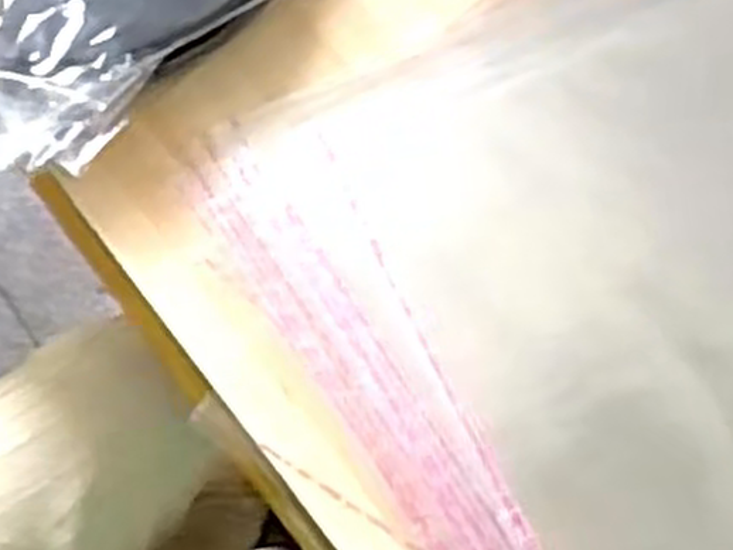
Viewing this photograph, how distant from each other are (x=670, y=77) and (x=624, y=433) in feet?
0.626

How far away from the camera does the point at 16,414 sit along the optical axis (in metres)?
0.569

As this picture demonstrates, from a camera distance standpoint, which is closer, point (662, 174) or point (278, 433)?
point (278, 433)

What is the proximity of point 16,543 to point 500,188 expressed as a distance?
0.957 feet

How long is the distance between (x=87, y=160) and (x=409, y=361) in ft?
0.577

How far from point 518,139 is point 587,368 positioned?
0.117 meters

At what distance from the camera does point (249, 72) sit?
1.841 ft

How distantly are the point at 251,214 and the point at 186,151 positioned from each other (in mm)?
45

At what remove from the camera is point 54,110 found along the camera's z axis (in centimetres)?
50.6

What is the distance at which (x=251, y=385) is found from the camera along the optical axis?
50.0cm

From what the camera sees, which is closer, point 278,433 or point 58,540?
point 278,433

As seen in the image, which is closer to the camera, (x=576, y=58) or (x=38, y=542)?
(x=38, y=542)

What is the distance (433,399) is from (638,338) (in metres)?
0.106

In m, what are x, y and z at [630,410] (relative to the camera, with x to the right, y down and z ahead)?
(0.115, 0.059, 0.533)

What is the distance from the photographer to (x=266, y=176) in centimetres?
54.1

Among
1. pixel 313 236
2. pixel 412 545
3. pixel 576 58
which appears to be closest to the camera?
pixel 412 545

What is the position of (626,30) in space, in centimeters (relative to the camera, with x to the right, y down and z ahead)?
(13.5, -13.0, 61.1)

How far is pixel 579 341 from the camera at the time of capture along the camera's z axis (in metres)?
0.539

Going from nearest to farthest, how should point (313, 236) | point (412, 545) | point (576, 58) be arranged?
1. point (412, 545)
2. point (313, 236)
3. point (576, 58)

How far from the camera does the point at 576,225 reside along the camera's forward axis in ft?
1.842

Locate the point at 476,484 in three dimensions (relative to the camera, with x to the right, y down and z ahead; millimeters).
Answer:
(45, 88, 496)

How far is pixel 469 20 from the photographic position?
0.593m

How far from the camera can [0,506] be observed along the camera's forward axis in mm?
539
